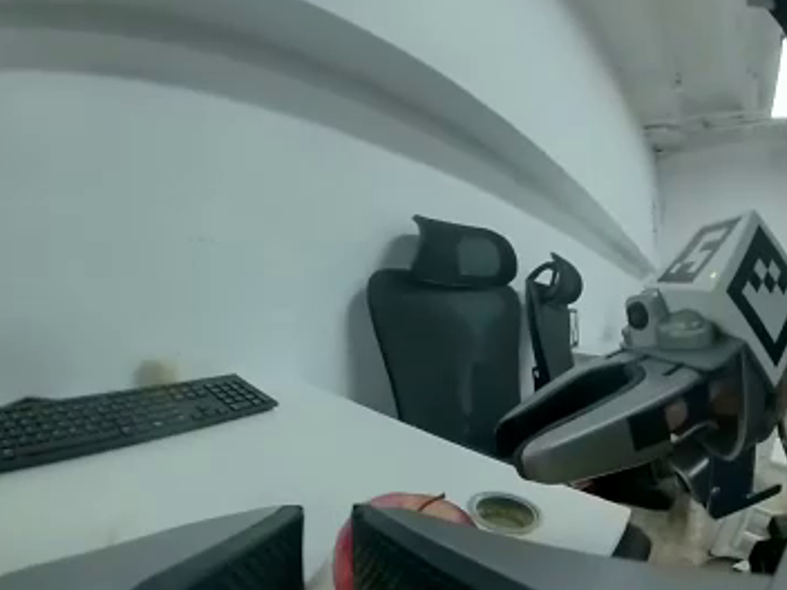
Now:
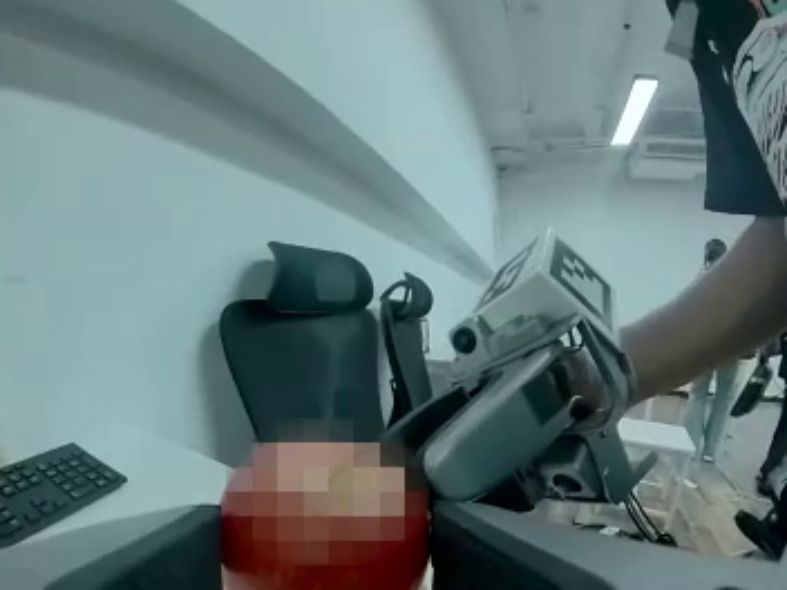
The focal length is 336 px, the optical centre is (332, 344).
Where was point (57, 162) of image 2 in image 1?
[230, 146]
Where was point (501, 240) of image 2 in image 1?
[662, 227]
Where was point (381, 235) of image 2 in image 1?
[530, 217]
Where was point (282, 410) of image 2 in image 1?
[419, 376]
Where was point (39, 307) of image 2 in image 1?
[216, 261]
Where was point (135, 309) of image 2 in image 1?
[295, 270]
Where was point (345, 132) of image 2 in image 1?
[483, 111]
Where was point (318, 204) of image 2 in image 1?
[461, 184]
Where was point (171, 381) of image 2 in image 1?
[322, 336]
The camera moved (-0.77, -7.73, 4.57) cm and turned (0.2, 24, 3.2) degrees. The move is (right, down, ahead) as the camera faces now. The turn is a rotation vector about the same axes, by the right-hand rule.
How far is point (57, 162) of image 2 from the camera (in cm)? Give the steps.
Match in image 1: (230, 146)
Lens distortion: too large to triangulate
Estimated depth ≈ 40.1 cm
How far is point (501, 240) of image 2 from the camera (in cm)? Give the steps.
Match in image 1: (662, 227)
Lens distortion: too large to triangulate
Estimated depth ≈ 372.9 cm
